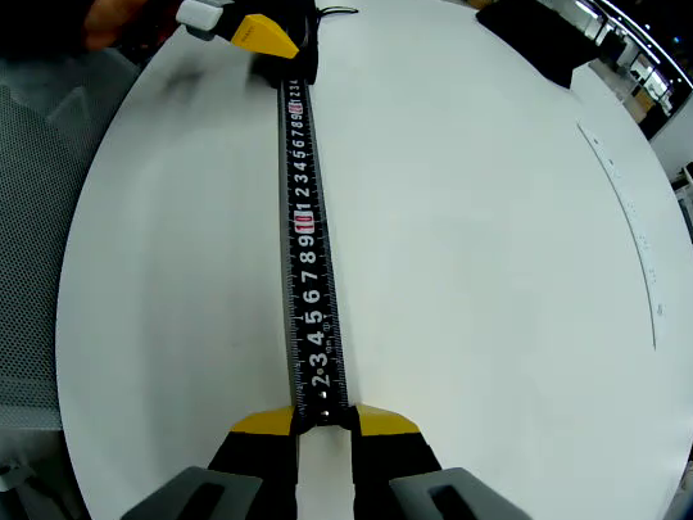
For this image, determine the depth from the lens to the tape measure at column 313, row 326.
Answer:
123 mm.
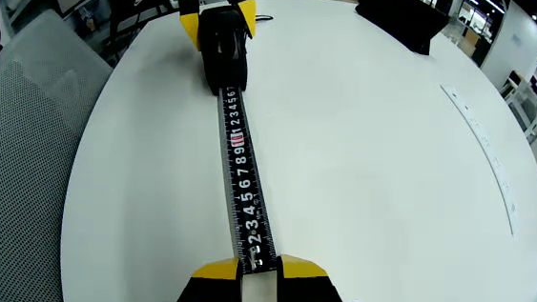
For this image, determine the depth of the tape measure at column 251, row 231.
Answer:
126 mm.
